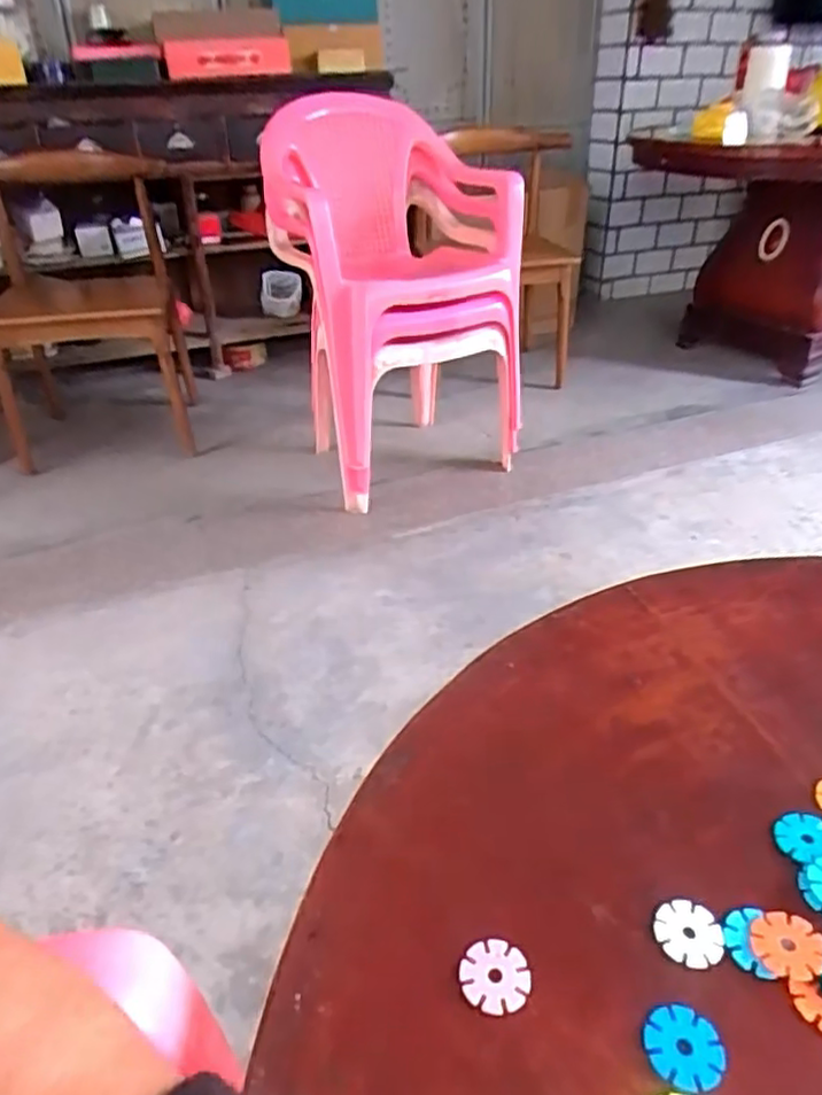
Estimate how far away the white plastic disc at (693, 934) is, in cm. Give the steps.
Edge pixels: (653, 933), (723, 933)
Physical size ≈ 3.5 cm
Size in pixels = 723 − 653 = 70 px
Focal length ≈ 710 px
Distance = focal length × physical size ÷ size in pixels = 710 × 3.5 ÷ 70 = 35.5 cm
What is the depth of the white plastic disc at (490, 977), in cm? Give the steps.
Edge pixels: (494, 938), (494, 1017)
Physical size ≈ 3.7 cm
Size in pixels = 1017 − 938 = 79 px
Distance = focal length × physical size ÷ size in pixels = 710 × 3.7 ÷ 79 = 33.3 cm
